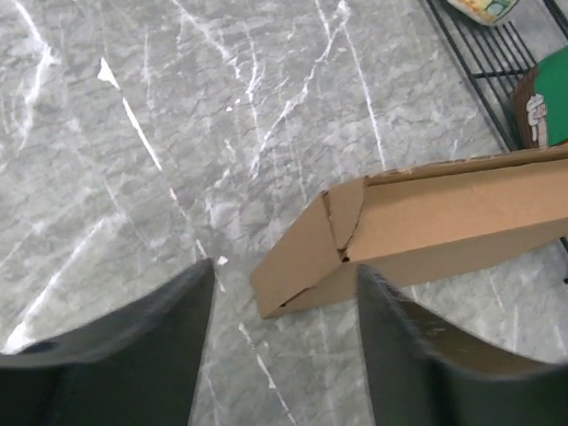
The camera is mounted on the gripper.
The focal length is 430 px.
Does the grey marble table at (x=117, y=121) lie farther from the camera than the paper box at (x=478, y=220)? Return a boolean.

True

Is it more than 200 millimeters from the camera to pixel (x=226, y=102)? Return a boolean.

True

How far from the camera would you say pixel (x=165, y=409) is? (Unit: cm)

10.0 centimeters

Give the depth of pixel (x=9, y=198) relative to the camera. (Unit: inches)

10.4 inches

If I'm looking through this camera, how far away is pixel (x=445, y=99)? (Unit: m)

0.407 meters

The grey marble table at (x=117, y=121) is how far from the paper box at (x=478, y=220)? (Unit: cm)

24.3 centimeters

